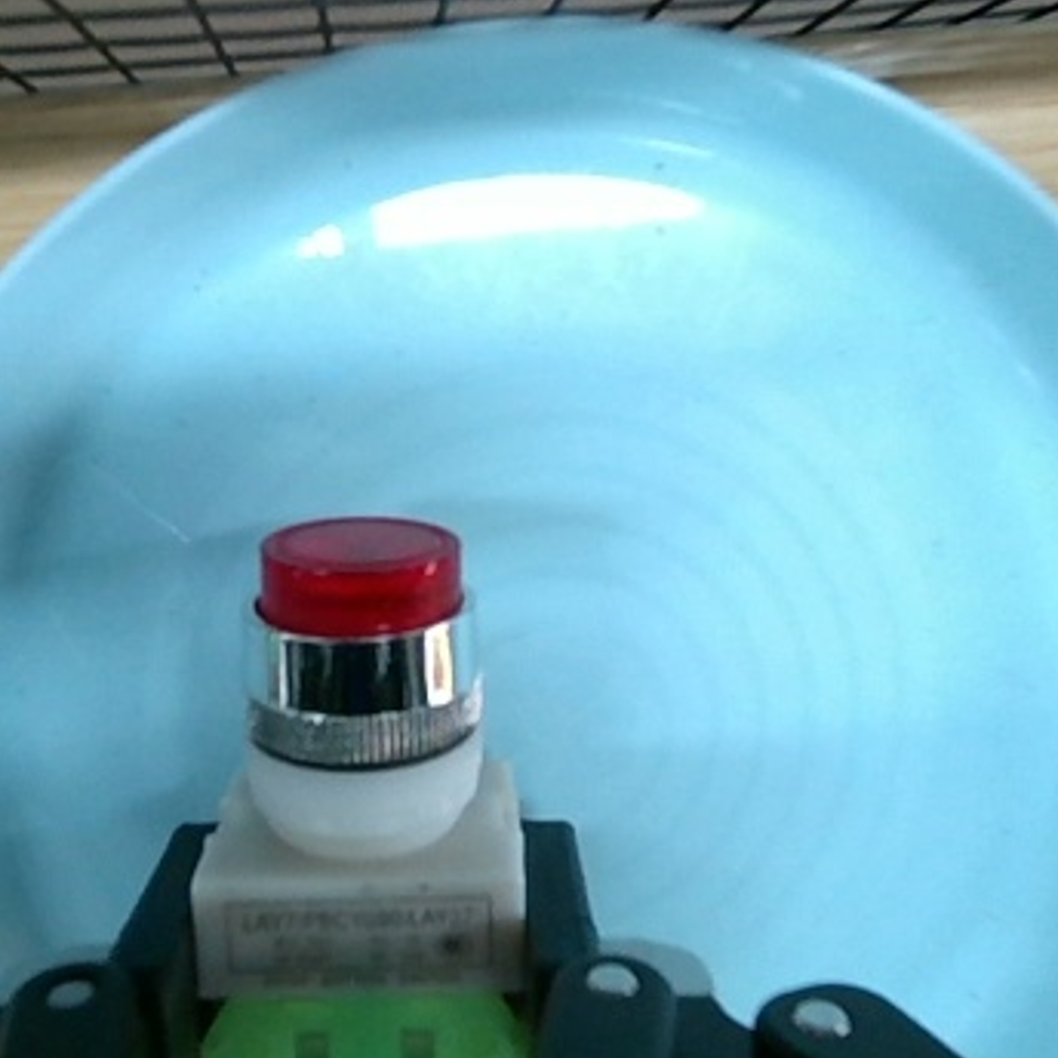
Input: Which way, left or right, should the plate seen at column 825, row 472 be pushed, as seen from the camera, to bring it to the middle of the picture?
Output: Left
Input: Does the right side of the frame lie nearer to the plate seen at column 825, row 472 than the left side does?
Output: Yes
